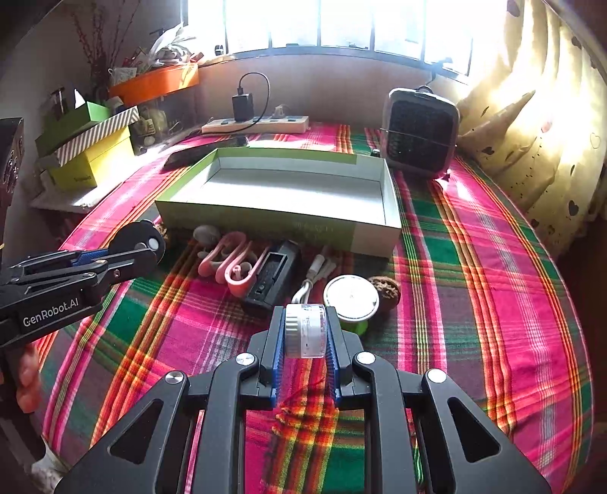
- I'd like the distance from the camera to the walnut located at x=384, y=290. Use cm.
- 15.1 centimetres.
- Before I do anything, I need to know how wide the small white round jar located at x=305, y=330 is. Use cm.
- 1.9 centimetres.
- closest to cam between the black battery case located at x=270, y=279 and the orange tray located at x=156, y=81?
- The black battery case.
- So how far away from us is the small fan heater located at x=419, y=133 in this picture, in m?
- 0.274 metres.
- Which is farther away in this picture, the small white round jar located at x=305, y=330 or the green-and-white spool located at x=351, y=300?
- The green-and-white spool.
